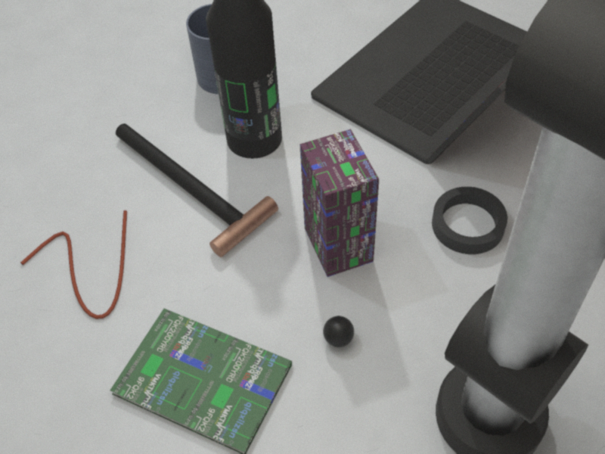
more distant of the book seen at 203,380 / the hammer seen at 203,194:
The hammer.
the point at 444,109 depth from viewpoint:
1.20 meters.
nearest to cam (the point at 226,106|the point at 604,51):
The point at 604,51.
